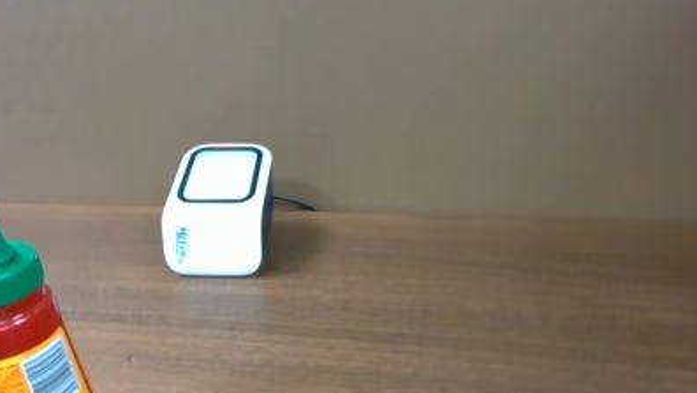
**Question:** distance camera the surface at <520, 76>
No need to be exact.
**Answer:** Somewhere near 57 cm.

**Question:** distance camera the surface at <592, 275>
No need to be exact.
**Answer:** Somewhere near 51 cm.

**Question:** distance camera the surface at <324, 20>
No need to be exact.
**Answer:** Somewhere near 57 cm.

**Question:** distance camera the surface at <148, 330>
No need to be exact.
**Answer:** Somewhere near 44 cm.

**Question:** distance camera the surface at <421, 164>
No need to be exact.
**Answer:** Somewhere near 61 cm.

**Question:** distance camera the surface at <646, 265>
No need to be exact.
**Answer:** Somewhere near 52 cm.

